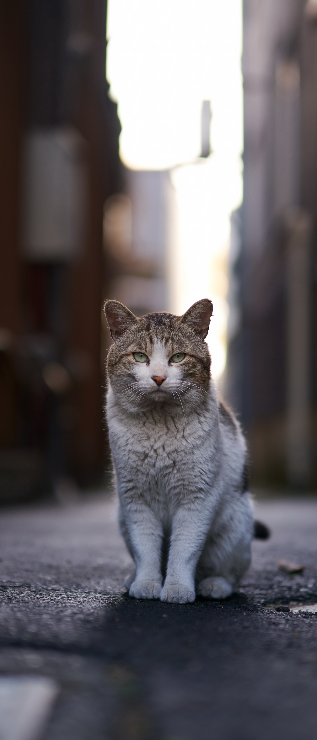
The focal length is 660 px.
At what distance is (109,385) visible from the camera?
258 cm

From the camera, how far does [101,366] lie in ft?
49.5

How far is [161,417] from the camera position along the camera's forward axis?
2371 millimetres

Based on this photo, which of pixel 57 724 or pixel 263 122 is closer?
pixel 57 724

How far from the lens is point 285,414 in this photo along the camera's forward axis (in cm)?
1230

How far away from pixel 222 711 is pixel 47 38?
32.3 feet

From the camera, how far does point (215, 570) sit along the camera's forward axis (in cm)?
251

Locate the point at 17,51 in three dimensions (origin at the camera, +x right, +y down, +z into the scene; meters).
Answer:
(-1.63, -3.67, 7.63)

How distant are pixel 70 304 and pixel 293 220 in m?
4.14

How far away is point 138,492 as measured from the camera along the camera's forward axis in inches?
92.0

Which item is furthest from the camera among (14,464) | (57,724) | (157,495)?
(14,464)

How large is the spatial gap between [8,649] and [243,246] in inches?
785

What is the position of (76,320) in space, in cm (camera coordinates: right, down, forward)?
(-159, -97, 1292)

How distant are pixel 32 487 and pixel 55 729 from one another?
610 centimetres

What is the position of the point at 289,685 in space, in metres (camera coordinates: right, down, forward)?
(0.27, 0.65, 1.37)

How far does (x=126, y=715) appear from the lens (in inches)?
47.9

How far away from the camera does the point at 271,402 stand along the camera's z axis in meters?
14.7

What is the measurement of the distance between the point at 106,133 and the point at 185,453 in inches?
622

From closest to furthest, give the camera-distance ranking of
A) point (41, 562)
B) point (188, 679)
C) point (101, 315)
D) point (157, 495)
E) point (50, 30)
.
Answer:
1. point (188, 679)
2. point (157, 495)
3. point (41, 562)
4. point (50, 30)
5. point (101, 315)

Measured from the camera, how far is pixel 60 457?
809 cm

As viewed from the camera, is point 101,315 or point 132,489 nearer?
point 132,489

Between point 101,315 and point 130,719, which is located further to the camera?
point 101,315

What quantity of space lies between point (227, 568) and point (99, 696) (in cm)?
129
